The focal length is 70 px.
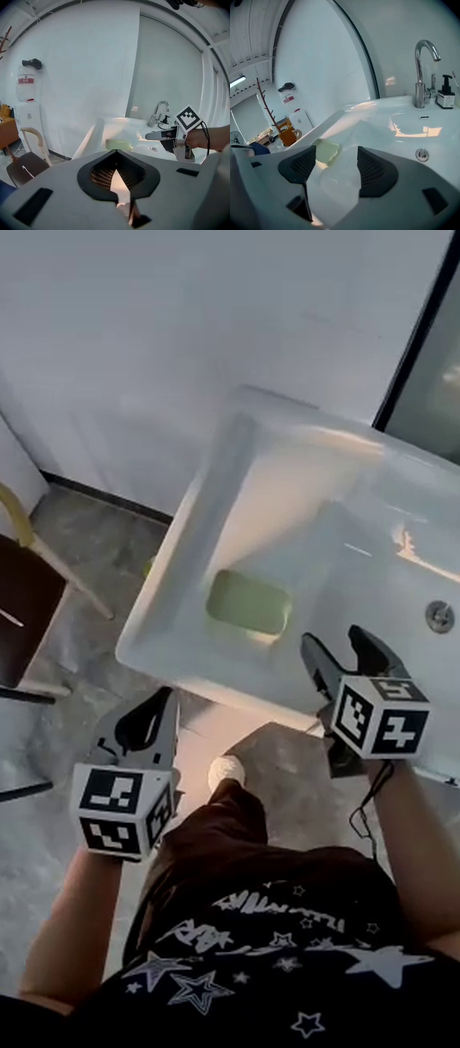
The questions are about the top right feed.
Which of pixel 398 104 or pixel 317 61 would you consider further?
pixel 317 61

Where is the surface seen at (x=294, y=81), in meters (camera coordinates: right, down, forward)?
(-0.807, -0.551, 0.856)

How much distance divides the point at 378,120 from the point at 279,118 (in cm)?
440.1

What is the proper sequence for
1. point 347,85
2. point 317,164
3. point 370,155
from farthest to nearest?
point 347,85
point 317,164
point 370,155

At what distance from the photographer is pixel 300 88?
836 mm

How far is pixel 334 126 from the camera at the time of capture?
1.191 feet

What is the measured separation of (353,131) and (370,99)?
25.1 centimetres

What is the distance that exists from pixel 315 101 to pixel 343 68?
1.735ft

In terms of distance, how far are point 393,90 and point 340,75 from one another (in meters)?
0.391

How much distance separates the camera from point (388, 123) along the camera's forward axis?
29.9 centimetres

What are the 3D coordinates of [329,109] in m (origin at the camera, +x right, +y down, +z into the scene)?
(-0.154, -0.053, 0.679)

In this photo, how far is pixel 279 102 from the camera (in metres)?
2.625

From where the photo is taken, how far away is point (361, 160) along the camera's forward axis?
0.080 meters

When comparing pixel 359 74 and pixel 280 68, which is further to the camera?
pixel 280 68

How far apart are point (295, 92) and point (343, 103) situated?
0.988 m

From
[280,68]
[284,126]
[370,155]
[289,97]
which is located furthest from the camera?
[284,126]

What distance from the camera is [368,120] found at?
34.4cm

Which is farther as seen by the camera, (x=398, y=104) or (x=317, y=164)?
(x=398, y=104)

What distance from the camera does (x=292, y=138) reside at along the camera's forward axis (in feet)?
4.626

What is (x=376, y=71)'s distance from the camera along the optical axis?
0.417m

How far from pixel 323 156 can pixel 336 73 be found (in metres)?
0.505

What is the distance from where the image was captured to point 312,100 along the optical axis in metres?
0.785

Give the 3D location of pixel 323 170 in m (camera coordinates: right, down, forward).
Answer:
(-0.055, 0.149, 0.147)
